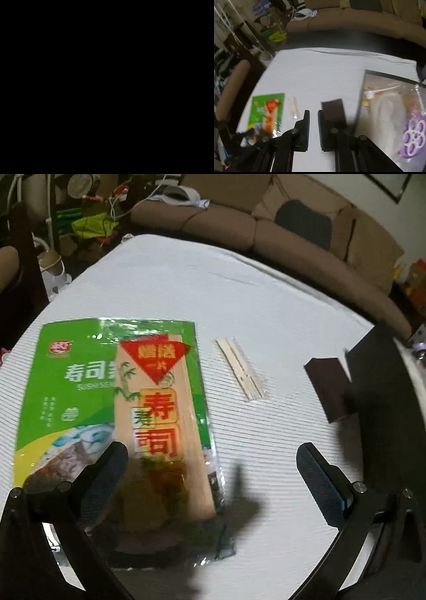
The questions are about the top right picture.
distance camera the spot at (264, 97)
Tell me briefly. I'd estimate 37.6 centimeters.
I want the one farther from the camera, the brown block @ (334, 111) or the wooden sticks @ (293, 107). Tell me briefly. The wooden sticks lies farther out.
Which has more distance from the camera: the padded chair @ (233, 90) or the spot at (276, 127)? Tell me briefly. The padded chair @ (233, 90).
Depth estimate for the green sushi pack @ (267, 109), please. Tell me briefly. Close to 33.8 centimeters.
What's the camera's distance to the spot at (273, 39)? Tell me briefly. I'd estimate 111.2 centimeters.
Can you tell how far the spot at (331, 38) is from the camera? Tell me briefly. Estimated at 81.9 centimeters.
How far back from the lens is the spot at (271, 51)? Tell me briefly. 125.5 centimeters, roughly.
